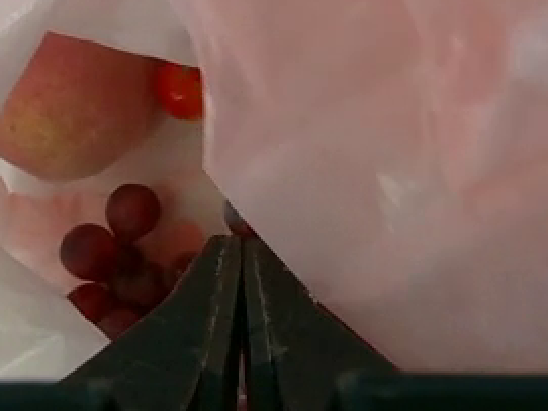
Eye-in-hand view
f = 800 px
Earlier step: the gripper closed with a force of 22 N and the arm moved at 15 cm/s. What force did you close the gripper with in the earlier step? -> I closed the gripper with a force of 22 N.
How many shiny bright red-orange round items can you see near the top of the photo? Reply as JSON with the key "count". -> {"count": 1}
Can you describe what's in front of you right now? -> I'm looking into what seems to be a pale, crinkled plastic bag with some fruit inside. There is a large peach-like fruit, a small shiny red-orange item and a cluster of dark red grapes. My dark gripper reaches in from the bottom, and a fold of the plastic covers much of the right side.
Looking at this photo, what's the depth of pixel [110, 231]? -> 29.3 cm
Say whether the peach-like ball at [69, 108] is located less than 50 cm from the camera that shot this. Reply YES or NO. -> YES
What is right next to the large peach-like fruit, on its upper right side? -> A small shiny red-orange item
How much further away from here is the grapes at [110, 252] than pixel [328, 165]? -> 13.8 cm
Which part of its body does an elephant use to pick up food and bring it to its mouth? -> An elephant uses its trunk to pick up food and bring it to its mouth.
